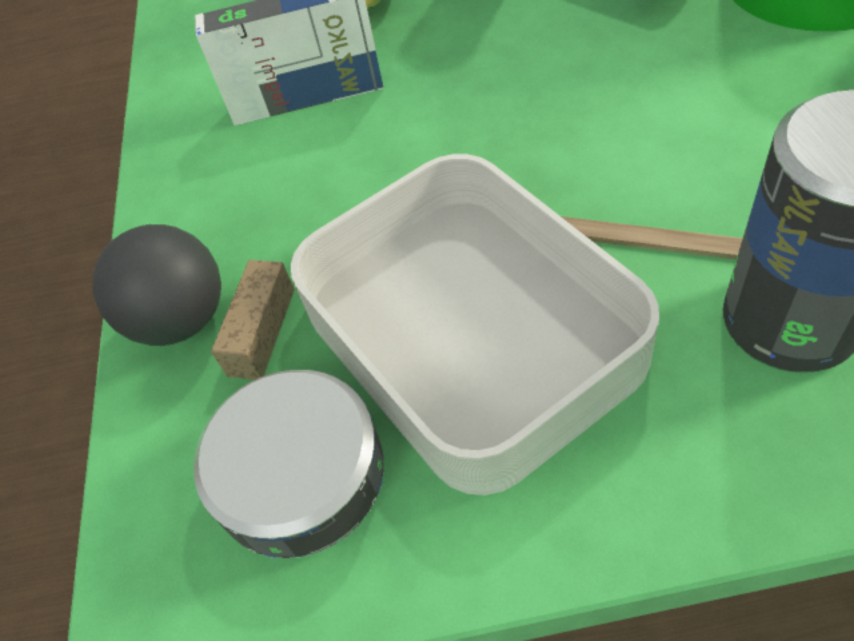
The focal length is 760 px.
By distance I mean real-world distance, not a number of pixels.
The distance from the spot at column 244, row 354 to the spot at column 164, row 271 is 5.8 cm.
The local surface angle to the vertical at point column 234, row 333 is 90 deg.
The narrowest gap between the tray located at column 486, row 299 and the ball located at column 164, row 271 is 4.3 cm.
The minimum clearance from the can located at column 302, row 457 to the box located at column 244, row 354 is 2.0 cm.
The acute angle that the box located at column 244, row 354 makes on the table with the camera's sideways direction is 79 deg.
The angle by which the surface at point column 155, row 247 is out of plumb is 68 deg.
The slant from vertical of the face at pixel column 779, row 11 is 5 deg.
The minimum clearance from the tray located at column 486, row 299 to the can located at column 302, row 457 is 1.0 cm.
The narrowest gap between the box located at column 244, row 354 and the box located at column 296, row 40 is 15.6 cm.
